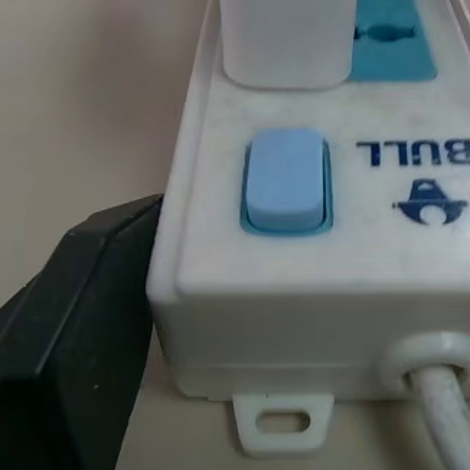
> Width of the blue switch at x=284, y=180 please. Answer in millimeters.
13
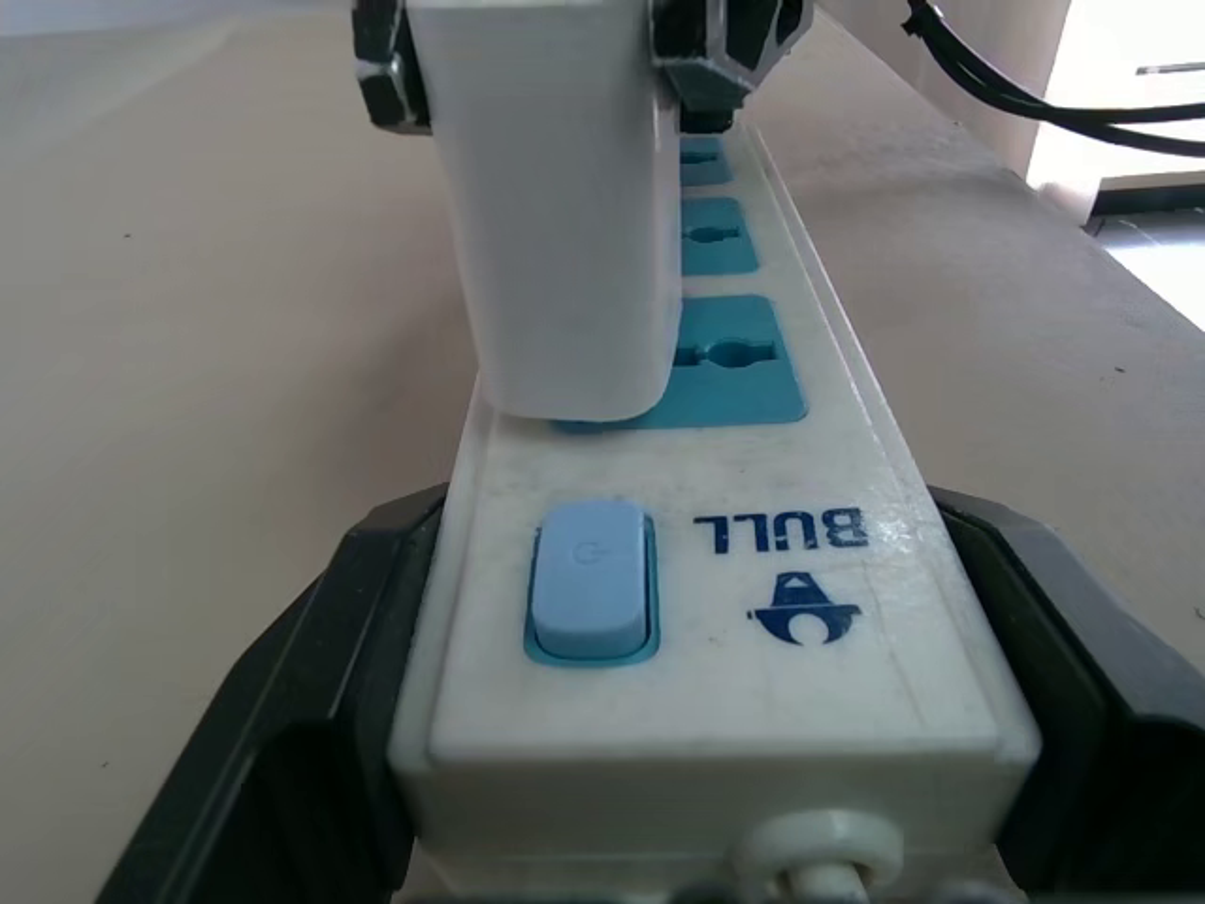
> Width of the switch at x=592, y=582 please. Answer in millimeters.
11
